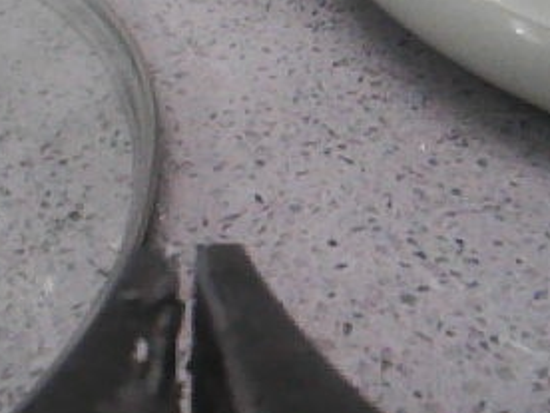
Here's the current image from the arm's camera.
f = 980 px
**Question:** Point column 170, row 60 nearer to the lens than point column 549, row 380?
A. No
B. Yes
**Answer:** A

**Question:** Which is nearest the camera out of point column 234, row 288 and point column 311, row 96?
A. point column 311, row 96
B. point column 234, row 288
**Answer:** B

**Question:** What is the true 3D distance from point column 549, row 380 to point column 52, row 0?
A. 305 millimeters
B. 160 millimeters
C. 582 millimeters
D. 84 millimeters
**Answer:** B

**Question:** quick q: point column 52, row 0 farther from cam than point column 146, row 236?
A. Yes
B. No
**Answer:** A

